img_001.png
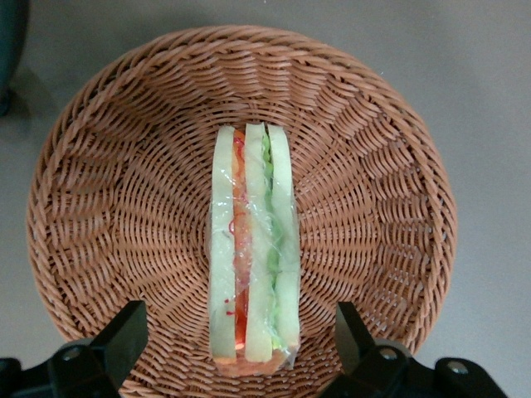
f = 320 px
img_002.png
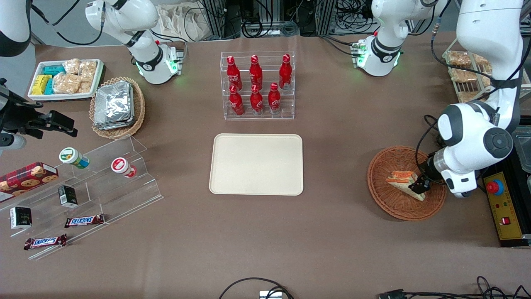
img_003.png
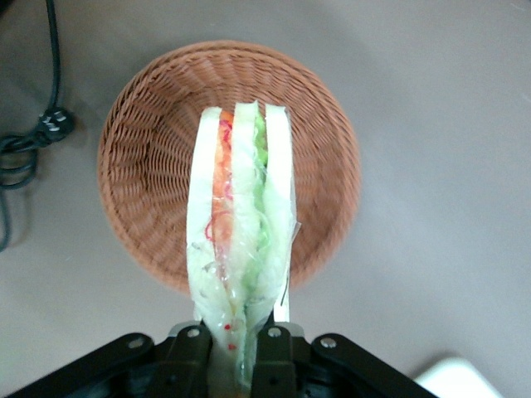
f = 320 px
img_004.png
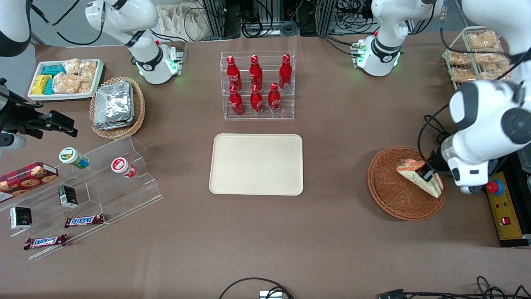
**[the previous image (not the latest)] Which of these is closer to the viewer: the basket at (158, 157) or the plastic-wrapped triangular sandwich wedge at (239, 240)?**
The plastic-wrapped triangular sandwich wedge

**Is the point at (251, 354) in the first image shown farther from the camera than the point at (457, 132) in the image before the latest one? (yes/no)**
No

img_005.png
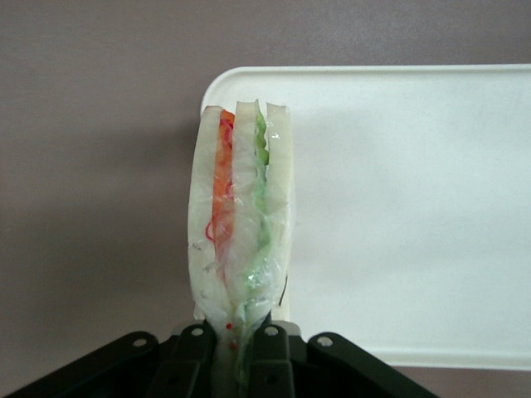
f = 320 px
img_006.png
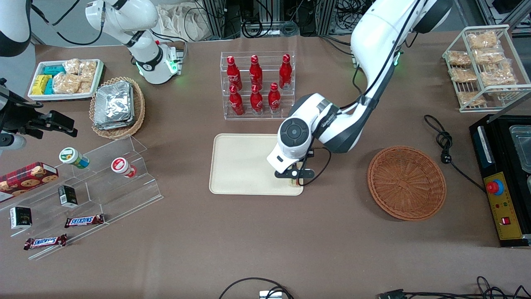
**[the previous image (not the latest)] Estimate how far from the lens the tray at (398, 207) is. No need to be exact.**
27 centimeters

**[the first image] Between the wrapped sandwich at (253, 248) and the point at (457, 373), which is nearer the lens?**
The point at (457, 373)

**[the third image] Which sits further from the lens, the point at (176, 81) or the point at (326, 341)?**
The point at (176, 81)

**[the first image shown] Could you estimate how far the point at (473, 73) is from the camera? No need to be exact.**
25 centimeters

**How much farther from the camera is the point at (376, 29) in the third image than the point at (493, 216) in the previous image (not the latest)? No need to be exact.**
10 centimeters

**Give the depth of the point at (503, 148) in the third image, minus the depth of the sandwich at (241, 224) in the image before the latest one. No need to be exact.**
25 centimeters

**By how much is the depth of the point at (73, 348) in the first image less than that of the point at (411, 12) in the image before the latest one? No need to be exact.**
11 centimeters

